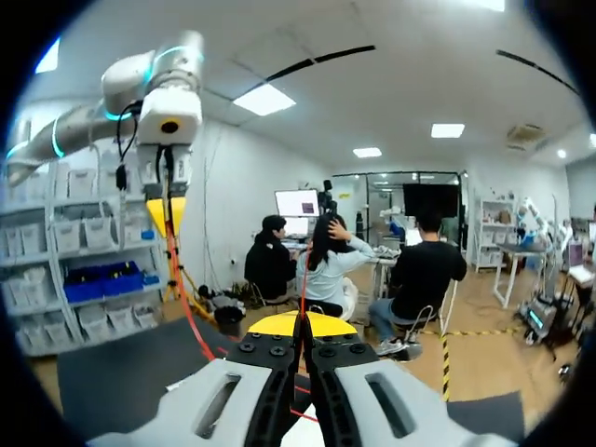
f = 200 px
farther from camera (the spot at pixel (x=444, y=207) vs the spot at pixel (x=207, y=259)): spot at pixel (x=207, y=259)
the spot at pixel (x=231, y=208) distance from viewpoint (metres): 2.84
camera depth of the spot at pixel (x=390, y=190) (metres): 5.39
